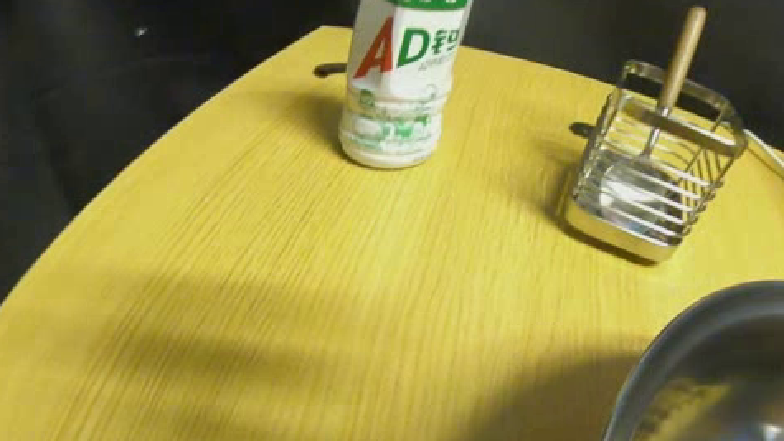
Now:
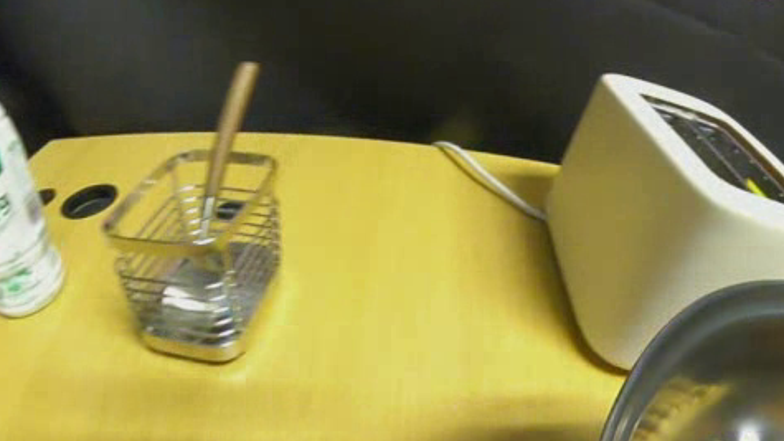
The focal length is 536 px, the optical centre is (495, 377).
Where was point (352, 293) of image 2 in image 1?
[728, 240]
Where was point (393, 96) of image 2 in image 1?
hidden
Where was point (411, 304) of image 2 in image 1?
[772, 262]
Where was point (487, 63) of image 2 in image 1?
[767, 65]
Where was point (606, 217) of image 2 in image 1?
out of view
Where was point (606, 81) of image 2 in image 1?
out of view
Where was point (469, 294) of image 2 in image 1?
out of view
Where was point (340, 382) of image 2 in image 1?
hidden
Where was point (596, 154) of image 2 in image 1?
out of view
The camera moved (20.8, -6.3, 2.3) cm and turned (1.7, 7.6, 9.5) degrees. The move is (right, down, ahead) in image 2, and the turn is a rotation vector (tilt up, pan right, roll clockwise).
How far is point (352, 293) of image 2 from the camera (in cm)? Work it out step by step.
Same point in image 1: (728, 240)
Lens distortion: too large to triangulate
Depth by eye ~ 36.7 cm
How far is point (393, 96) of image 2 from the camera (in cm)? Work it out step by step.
Same point in image 1: hidden, so can't triangulate
Depth by eye ~ 55.1 cm
